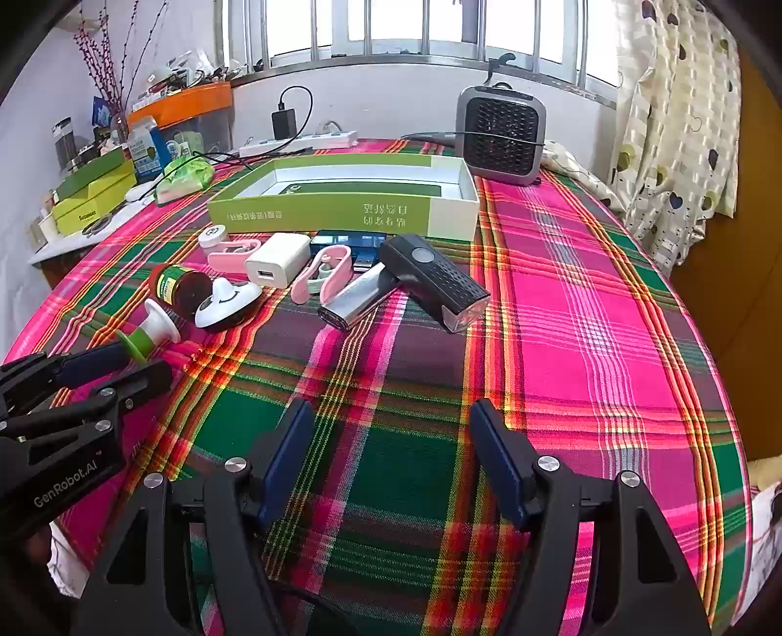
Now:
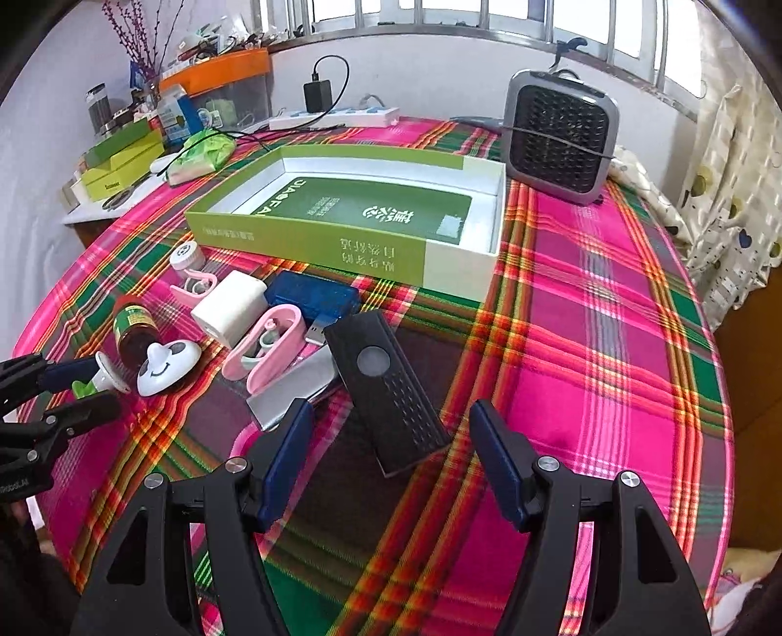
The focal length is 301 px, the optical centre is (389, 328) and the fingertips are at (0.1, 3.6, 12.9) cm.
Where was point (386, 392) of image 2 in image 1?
[438, 268]
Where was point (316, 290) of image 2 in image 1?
[354, 237]
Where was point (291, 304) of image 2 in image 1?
[339, 244]
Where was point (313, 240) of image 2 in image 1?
[340, 209]
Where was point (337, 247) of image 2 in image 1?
[360, 212]
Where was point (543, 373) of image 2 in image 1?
[528, 273]
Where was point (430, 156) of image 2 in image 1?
[404, 158]
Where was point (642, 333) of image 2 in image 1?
[590, 253]
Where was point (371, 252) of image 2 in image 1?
[388, 212]
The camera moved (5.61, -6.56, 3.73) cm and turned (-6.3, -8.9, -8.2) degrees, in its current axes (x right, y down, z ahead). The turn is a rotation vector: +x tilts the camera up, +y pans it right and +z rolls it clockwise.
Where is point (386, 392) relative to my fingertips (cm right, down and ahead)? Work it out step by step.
Match in image 1: (438, 268)
Lens distortion: small
Without the rotation = (438, 268) rotated by (6.3, 8.9, 8.2) degrees = (501, 241)
Parallax in y = 241 - 392 = -151 px
Pixels from centre = 241 - 328 = -87 px
Depth = (focal length * move down - pixels from centre * move ahead) / parallax = (301 * (-6.56) - (-87) * 3.73) / (-151) = (-1974.56 - (-324.51)) / (-151) = -1650.05 / (-151) = 10.9 cm
Right of the camera = (x - centre x) * depth / focal length = (386 - 389) * 10.9 / 301 = -0.1 cm
Down from the camera = (y - centre y) * depth / focal length = (392 - 328) * 10.9 / 301 = 2.3 cm
Offset = (right, down, depth) - fingertips = (-0.1, 2.3, 10.9) - (0.1, 3.6, 12.9) = (-0.2, -1.3, -2.0) cm
Is that point where the fingertips would close? maybe
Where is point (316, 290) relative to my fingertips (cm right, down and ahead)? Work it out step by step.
Match in image 1: (354, 237)
Lens distortion: small
Without the rotation = (354, 237) rotated by (6.3, 8.9, 8.2) degrees = (417, 199)
Parallax in x = 417 - 316 = 101 px
Pixels from centre = 417 - 389 = 28 px
Depth = (focal length * move right - pixels from centre * move ahead) / parallax = (301 * 5.61 - 28 * 3.73) / 101 = (1688.61 - 104.44) / 101 = 1584.17 / 101 = 15.7 cm
Right of the camera = (x - centre x) * depth / focal length = (316 - 389) * 15.7 / 301 = -3.8 cm
Down from the camera = (y - centre y) * depth / focal length = (290 - 328) * 15.7 / 301 = -2.0 cm
Offset = (right, down, depth) - fingertips = (-3.8, -2.0, 15.7) - (0.1, 3.6, 12.9) = (-3.9, -5.6, 2.8) cm
Is that point where the fingertips would close? no
